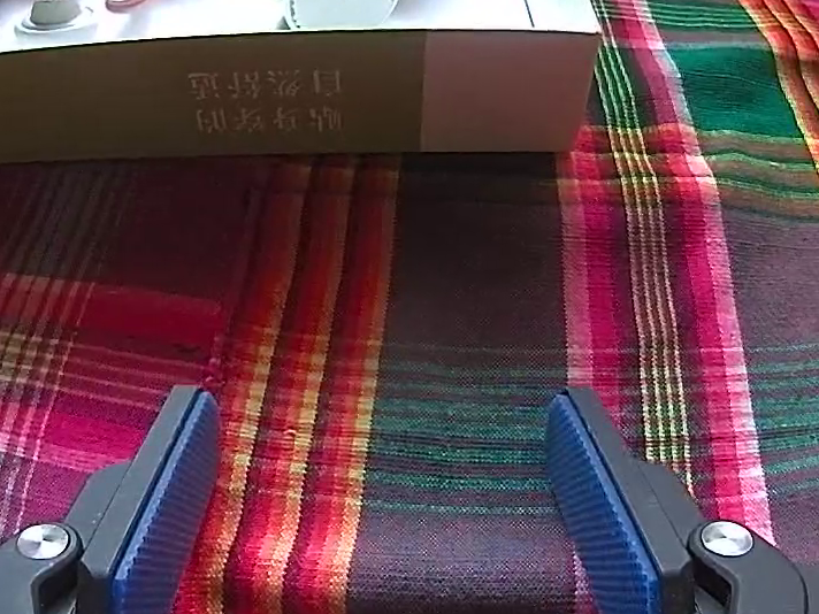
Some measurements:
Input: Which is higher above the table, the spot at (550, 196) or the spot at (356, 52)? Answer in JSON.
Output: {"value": "spot at (356, 52)"}
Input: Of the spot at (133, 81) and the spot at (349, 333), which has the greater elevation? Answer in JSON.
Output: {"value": "spot at (133, 81)"}
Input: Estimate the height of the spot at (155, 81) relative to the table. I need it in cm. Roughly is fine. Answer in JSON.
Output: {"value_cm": 3}
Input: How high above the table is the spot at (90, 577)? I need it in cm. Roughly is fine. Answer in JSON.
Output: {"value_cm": 4}
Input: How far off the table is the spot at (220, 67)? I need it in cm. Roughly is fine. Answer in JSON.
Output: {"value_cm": 3}
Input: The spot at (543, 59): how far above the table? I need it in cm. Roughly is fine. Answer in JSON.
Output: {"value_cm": 3}
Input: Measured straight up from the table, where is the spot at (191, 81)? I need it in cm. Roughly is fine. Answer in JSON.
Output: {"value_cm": 3}
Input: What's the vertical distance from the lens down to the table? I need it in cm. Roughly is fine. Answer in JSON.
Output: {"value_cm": 12}
